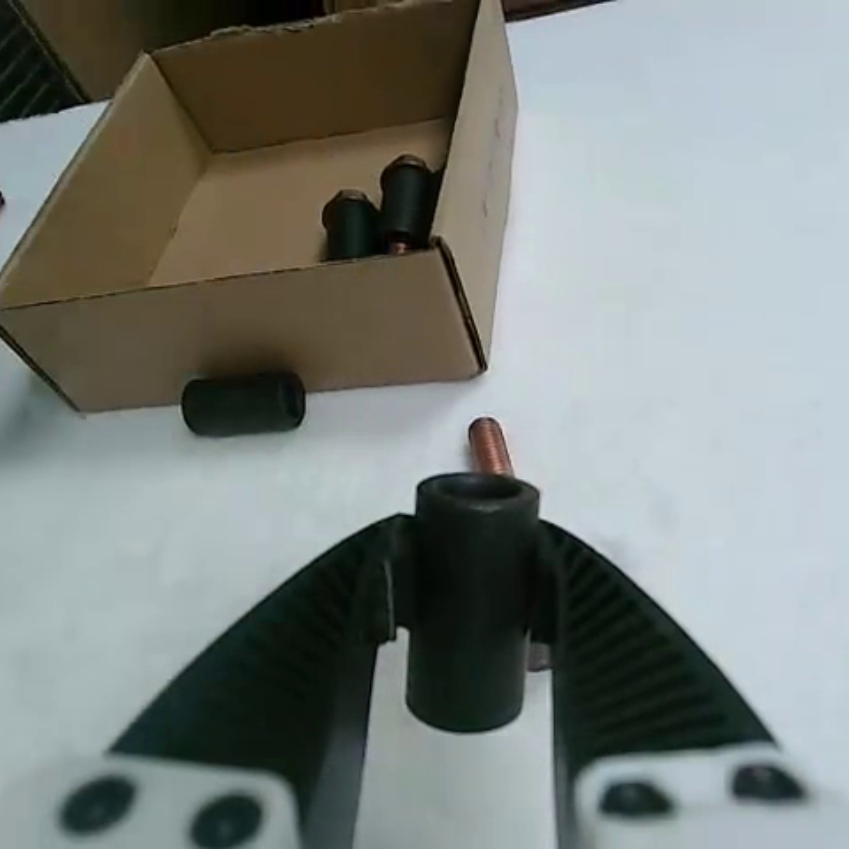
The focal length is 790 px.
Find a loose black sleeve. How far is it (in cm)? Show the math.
Position in the image: (244, 404)
Edge pixels: (181, 410), (304, 399)
Size in the image = √((304 - 181)² + (410 - 399)²) = 123 px
Real size ≈ 3.8 cm
Distance from the camera = focal length · real size / size in the image = 790 · 3.8 / 123 = 24.4 cm
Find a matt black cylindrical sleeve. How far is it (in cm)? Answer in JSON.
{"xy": [469, 604], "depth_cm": 12.4}
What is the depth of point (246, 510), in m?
0.238
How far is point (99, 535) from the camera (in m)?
0.244
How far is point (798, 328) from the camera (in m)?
0.236
